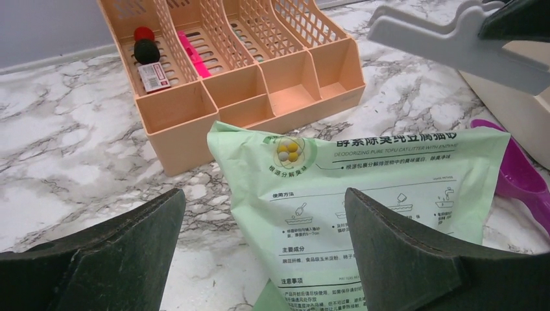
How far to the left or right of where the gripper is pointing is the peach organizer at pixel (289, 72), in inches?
Right 1.1 in

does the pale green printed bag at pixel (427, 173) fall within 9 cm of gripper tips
No

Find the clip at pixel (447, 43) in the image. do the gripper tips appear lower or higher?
Lower

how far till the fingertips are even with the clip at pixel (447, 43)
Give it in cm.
11.6 cm

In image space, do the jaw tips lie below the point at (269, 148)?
Yes

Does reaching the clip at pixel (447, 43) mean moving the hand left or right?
Right

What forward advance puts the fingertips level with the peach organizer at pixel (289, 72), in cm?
29.2 cm

